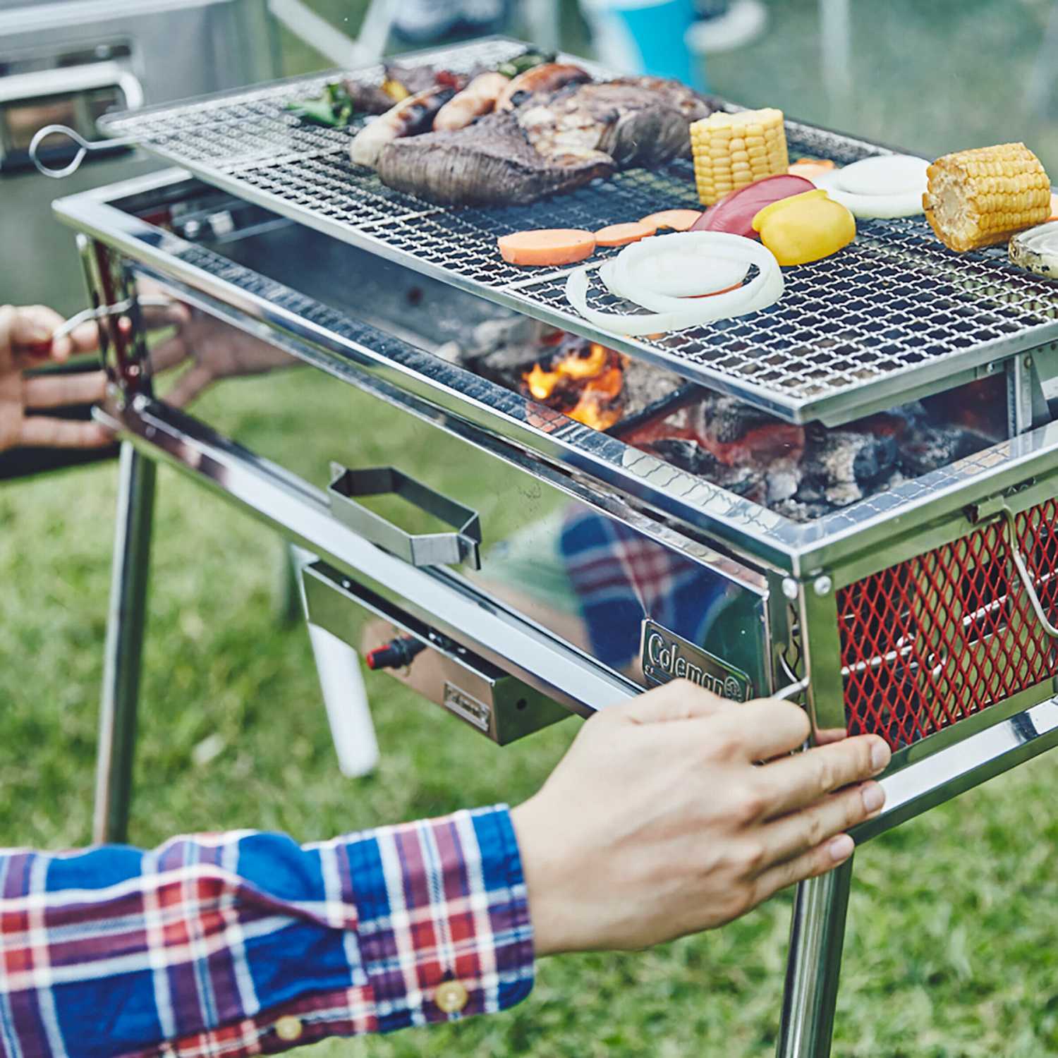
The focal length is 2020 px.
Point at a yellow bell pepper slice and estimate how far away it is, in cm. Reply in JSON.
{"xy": [804, 228], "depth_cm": 95.8}
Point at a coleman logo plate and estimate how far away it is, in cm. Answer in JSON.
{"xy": [689, 664], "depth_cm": 90.3}
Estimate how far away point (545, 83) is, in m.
1.183
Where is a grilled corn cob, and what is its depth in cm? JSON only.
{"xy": [985, 195], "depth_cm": 93.8}
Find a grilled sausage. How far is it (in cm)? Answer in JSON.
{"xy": [398, 124], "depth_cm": 112.6}
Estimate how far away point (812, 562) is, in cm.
81.4
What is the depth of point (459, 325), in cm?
122.6
